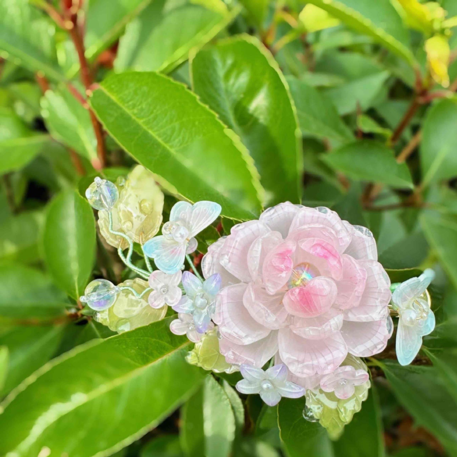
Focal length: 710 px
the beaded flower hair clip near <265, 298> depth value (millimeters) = 169
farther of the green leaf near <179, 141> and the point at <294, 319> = green leaf near <179, 141>
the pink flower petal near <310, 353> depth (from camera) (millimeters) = 166
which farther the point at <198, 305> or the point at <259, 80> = point at <259, 80>
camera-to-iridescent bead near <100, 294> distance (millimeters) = 182
